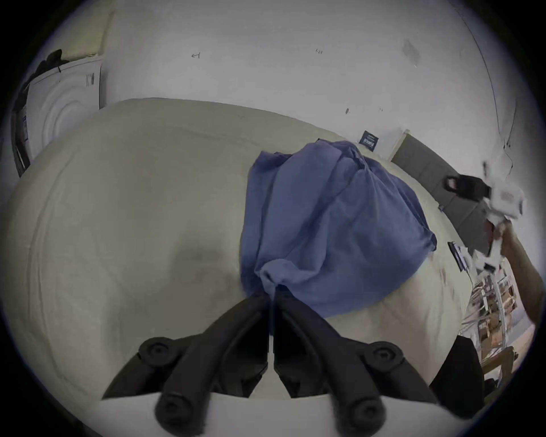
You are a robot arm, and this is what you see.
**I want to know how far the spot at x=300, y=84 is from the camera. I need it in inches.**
Looks like 28.0in.

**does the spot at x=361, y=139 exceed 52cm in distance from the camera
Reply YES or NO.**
YES

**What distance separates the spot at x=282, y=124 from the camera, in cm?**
Roughly 59.1cm.

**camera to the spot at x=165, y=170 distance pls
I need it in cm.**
Maybe 19.5cm.

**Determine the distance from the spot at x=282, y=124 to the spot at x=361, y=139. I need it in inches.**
Close to 31.5in.

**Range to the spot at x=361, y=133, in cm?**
It's roughly 99.1cm from the lens.

